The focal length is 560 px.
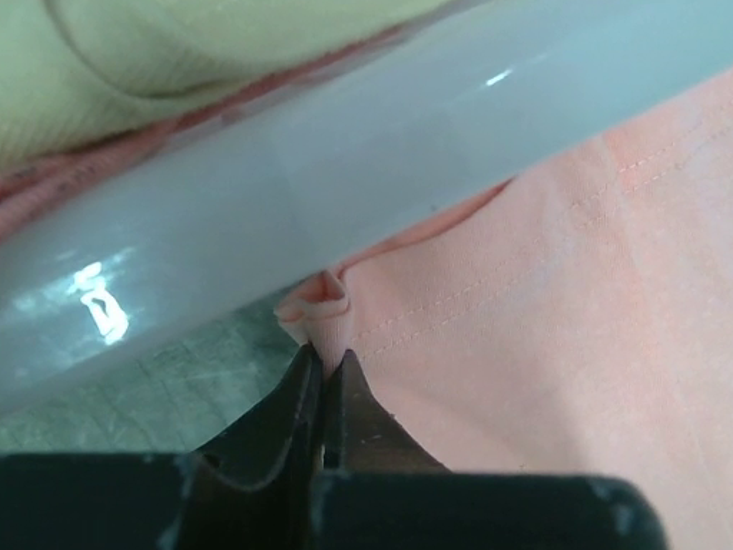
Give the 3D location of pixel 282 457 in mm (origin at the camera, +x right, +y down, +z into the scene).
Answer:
(-12, 25, 77)

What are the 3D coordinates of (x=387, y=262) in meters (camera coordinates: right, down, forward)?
(0.006, -0.003, 0.159)

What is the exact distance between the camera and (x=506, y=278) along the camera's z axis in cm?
16.7

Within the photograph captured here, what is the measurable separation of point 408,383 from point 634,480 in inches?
3.42

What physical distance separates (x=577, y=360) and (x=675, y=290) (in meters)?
0.04

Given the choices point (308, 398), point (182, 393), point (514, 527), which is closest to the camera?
point (514, 527)

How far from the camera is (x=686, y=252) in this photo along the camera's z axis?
0.18 meters

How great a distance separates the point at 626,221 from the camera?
0.17 meters

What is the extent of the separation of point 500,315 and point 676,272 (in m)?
0.06

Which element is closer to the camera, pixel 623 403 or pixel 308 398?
pixel 308 398

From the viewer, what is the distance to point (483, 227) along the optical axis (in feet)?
0.54

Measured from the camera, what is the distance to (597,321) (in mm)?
174

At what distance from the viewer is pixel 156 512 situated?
3.2 centimetres

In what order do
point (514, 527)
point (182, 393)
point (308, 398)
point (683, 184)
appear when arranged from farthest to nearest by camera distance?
point (683, 184) → point (182, 393) → point (308, 398) → point (514, 527)

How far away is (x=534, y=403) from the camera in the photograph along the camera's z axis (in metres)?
0.17

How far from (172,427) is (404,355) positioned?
0.07 m

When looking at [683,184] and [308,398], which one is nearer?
[308,398]

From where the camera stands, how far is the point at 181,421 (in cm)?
15.4

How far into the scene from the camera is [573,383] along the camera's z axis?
175mm

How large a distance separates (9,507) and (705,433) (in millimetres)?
209

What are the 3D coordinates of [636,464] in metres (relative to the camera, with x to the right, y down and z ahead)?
(0.089, 0.063, 0.183)

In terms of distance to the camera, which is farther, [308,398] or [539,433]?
[539,433]
